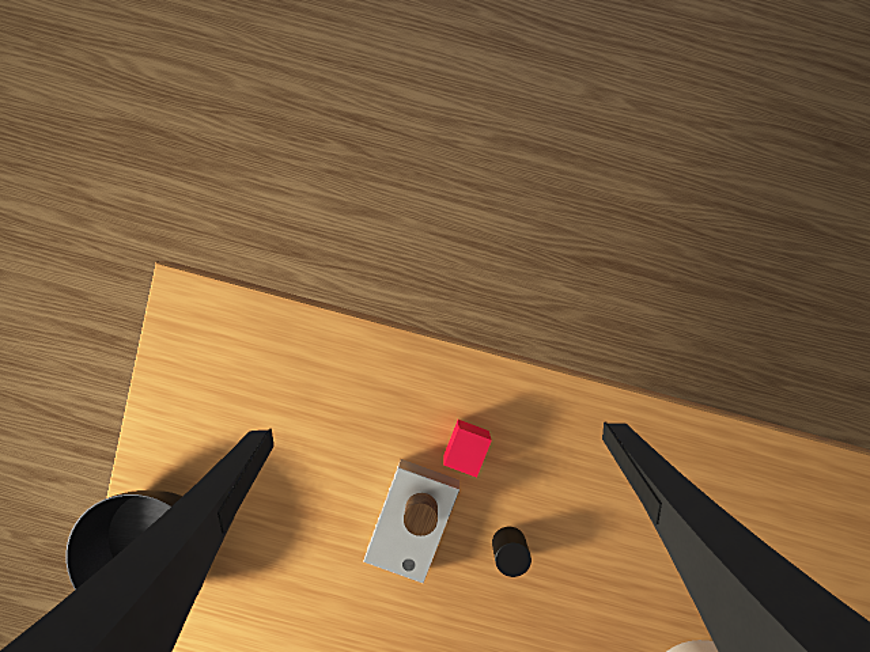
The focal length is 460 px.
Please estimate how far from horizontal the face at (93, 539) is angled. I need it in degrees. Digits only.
67

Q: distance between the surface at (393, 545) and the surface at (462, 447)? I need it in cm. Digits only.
10.1

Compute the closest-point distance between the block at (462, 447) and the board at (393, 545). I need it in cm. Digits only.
1.6

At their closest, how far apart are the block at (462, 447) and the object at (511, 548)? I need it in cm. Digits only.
5.9

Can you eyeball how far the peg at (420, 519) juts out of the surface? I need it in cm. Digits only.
1.8

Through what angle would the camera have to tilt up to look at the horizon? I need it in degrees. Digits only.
85

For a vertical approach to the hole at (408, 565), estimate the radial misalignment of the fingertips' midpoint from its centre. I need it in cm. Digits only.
18.5

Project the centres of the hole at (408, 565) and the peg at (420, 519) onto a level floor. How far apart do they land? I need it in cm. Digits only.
5.0

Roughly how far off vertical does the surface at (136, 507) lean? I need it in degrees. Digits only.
90

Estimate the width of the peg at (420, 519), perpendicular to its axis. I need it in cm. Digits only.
2.6

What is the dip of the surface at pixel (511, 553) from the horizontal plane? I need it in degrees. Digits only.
0

